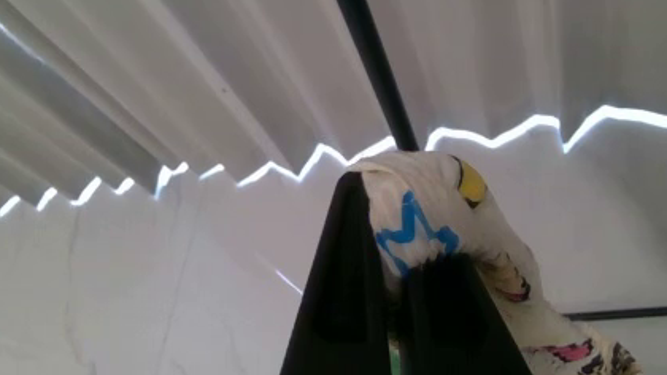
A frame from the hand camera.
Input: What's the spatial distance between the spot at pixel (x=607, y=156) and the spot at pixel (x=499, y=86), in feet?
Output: 1.0
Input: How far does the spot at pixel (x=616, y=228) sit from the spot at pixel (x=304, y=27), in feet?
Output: 2.7
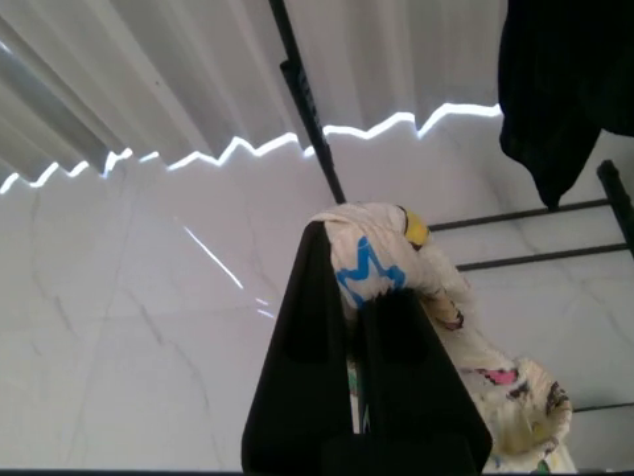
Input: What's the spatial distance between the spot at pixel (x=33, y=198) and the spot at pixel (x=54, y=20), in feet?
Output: 2.7
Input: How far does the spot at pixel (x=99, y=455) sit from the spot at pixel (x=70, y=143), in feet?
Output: 3.8
